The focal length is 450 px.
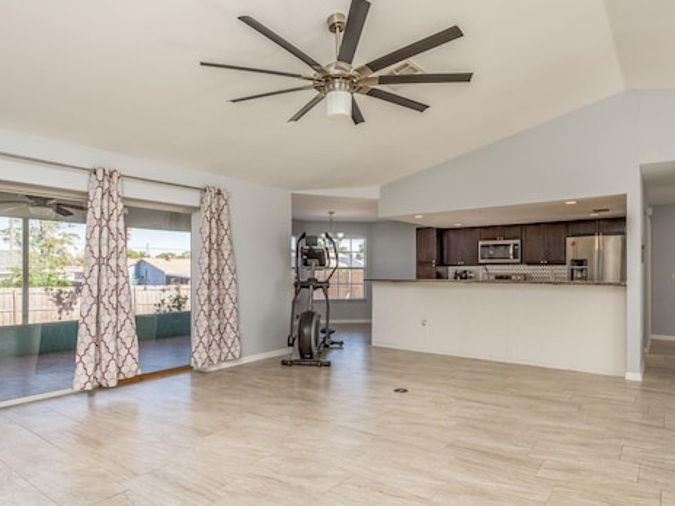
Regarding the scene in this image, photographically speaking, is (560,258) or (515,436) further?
(560,258)

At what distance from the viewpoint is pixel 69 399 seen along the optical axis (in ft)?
14.1

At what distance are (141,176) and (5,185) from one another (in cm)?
125

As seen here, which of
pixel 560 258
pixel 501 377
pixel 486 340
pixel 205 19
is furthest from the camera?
pixel 560 258

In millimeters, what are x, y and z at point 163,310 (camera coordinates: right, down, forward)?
(-2099, 699, 5471)

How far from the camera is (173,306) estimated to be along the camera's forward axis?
5574 millimetres

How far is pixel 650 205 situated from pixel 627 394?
15.9 ft

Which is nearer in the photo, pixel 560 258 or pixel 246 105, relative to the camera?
pixel 246 105

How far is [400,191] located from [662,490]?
16.3 feet

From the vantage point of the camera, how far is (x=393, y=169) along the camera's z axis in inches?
251

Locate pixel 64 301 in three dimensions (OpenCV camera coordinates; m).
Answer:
(-2.71, 0.49, 4.51)

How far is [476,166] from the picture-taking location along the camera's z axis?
6049 millimetres

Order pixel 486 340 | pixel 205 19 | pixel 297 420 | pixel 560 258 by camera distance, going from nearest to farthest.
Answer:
1. pixel 205 19
2. pixel 297 420
3. pixel 486 340
4. pixel 560 258

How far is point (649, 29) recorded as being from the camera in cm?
363

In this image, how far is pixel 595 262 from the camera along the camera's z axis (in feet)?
22.5

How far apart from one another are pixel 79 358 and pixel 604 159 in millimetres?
5885

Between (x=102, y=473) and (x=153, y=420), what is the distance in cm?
97

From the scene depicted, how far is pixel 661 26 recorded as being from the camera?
357 cm

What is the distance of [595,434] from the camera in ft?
10.9

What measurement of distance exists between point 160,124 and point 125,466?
291 cm

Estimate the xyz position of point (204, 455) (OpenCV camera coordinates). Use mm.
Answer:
(-884, 1351, 2972)

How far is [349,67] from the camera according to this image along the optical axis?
273 centimetres

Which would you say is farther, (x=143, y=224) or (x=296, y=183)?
(x=296, y=183)
